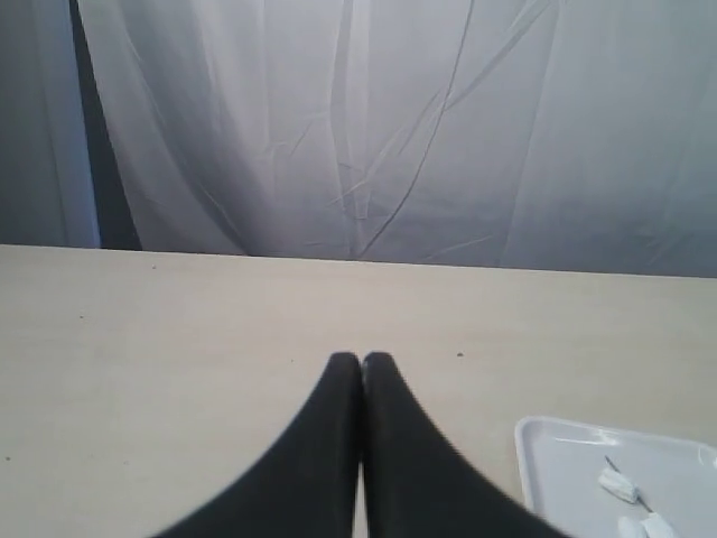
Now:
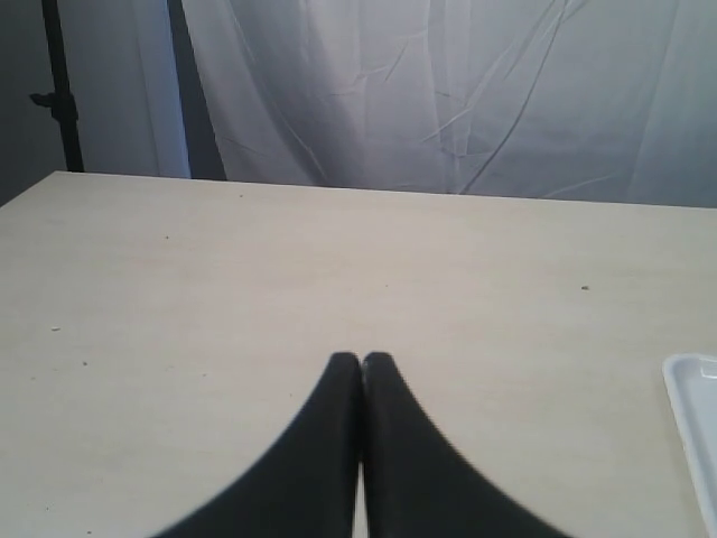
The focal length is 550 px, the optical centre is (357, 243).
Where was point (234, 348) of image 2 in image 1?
[149, 434]
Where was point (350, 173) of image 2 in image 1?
[260, 231]
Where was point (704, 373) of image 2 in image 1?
[548, 435]
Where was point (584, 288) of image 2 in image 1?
[459, 355]
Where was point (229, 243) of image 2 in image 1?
[142, 321]
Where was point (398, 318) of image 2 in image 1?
[300, 394]
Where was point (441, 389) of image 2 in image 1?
hidden
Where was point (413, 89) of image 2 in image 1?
[318, 160]
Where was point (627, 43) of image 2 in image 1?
[499, 129]
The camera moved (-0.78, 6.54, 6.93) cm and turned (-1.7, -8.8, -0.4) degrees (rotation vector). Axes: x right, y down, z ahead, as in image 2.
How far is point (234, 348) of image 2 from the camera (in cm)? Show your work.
Match in image 1: (149, 434)
Lens distortion: small
Without the rotation = (149, 434) rotated by (1.7, 8.8, 0.4) degrees = (241, 407)
Shift in y = 407 − 348 = 59 px
Pixels from centre = 407 − 243 = 164 px
Depth = (focal length × move down − pixels from centre × move ahead) ÷ shift = (550 × 6.54 − 164 × 6.93) ÷ 59 = (3597 − 1136.52) ÷ 59 = 2460.48 ÷ 59 = 41.7 cm
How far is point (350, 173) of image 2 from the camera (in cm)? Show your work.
Match in image 1: (260, 231)
Lens distortion: small
Without the rotation = (260, 231) rotated by (1.7, 8.8, 0.4) degrees = (346, 215)
Shift in y = 215 − 173 = 42 px
Pixels from centre = 215 − 243 = -28 px
Depth = (focal length × move down − pixels from centre × move ahead) ÷ shift = (550 × 6.54 − (-28) × 6.93) ÷ 42 = (3597 − (-194.04)) ÷ 42 = 3791.04 ÷ 42 = 90.3 cm
